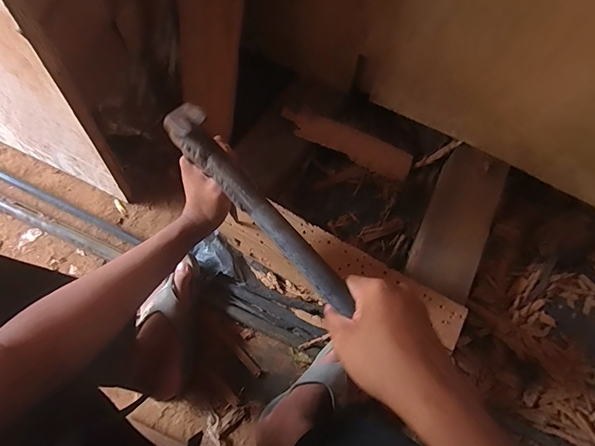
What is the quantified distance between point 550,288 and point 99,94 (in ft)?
3.22

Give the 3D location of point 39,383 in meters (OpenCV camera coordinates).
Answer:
(-0.256, 0.159, 0.371)

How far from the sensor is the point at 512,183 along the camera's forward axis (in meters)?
0.81

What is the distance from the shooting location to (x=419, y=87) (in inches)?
27.38

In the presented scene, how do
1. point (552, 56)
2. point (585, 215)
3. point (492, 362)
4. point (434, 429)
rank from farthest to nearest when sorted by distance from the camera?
point (585, 215), point (492, 362), point (552, 56), point (434, 429)

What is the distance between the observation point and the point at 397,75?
697 millimetres

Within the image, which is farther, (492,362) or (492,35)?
(492,362)

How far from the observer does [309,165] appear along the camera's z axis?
0.81m

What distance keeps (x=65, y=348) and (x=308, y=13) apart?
2.144 feet

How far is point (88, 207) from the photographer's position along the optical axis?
840 millimetres

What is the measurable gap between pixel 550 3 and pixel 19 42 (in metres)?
0.70

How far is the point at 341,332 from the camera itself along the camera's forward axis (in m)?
0.30

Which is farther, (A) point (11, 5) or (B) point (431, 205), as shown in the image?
(B) point (431, 205)

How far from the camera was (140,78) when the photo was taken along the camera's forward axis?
0.84 m

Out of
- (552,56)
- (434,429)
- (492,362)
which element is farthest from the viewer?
(492,362)

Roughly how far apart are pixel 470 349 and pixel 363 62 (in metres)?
0.58

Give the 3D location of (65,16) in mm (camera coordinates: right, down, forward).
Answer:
(-377, -334, 605)

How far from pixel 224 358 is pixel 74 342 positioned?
36.7 cm

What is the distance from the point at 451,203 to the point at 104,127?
2.428 feet

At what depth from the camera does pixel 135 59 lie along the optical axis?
801 mm

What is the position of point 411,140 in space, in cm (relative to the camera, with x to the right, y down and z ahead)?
(25.9, -18.8, 85.6)

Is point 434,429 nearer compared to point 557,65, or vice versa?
point 434,429

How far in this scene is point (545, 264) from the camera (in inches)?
29.60
